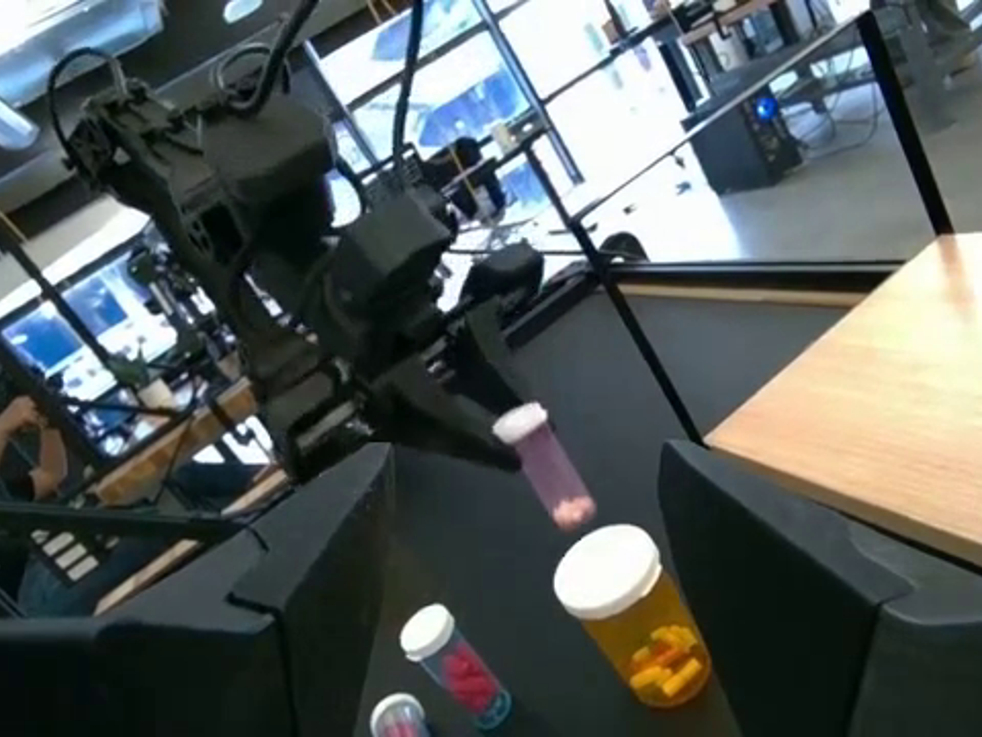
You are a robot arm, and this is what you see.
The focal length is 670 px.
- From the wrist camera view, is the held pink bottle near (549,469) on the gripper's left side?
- No.
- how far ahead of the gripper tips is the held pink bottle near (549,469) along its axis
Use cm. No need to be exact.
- I'd say 18 centimetres.
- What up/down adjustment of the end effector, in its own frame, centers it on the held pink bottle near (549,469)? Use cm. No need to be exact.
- The gripper should go 10 centimetres down.
